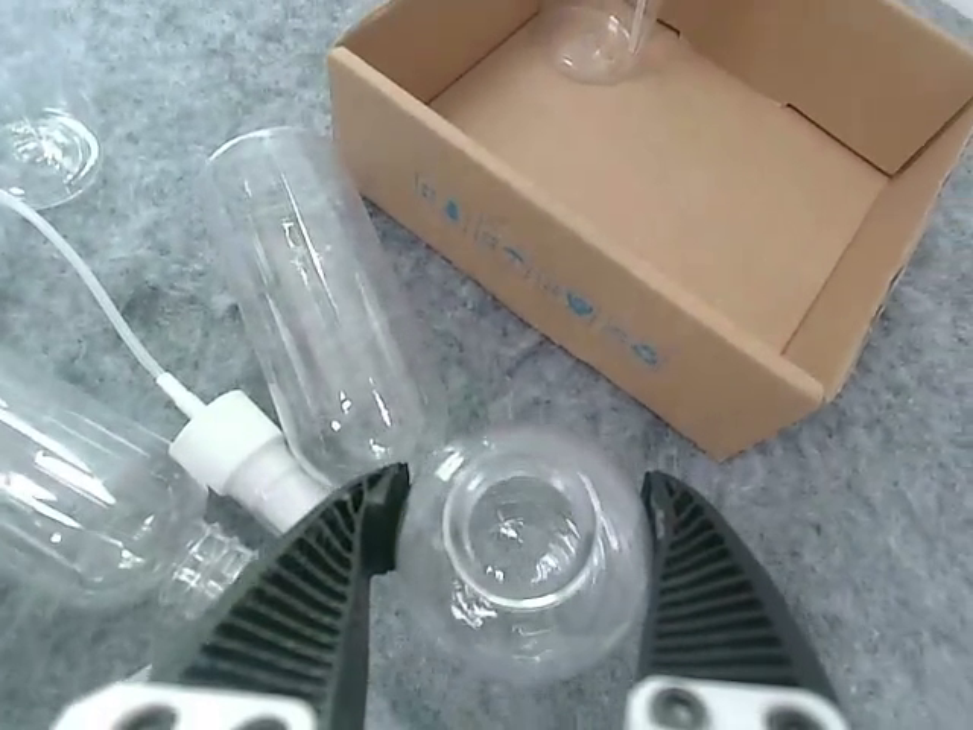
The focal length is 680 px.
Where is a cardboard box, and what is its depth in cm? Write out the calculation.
Position in the image: (608, 326)
Edge pixels: (408, 229), (922, 229)
Size in the image = 922 - 408 = 514 px
Physical size ~ 15.4 cm
Depth = focal length * physical size / size in the image = 680 * 15.4 / 514 = 20.4 cm
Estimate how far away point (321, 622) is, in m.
0.091
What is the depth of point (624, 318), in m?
0.183
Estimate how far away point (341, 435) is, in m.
0.181
